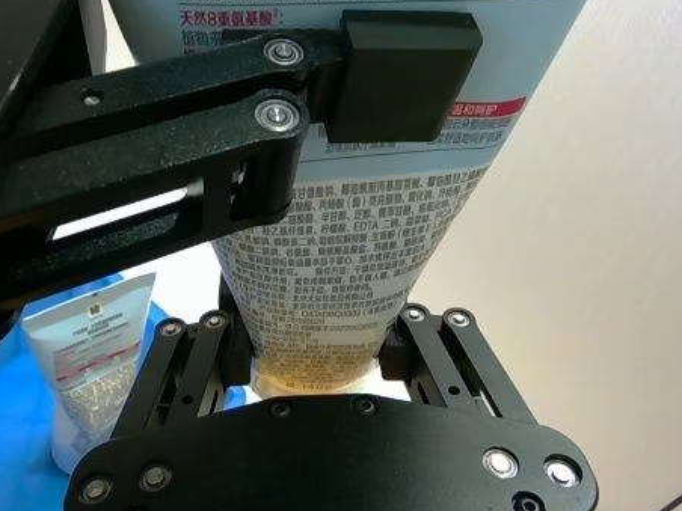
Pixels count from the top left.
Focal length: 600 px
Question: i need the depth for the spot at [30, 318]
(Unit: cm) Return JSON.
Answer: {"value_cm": 28.3}

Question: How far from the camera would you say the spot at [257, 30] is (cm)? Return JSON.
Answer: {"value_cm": 8.2}

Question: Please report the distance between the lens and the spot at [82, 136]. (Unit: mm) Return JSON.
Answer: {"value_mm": 77}

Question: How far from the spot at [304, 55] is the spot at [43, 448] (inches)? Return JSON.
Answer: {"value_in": 16.2}

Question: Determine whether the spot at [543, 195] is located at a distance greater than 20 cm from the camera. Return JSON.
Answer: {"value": true}

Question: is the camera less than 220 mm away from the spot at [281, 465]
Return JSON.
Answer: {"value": true}

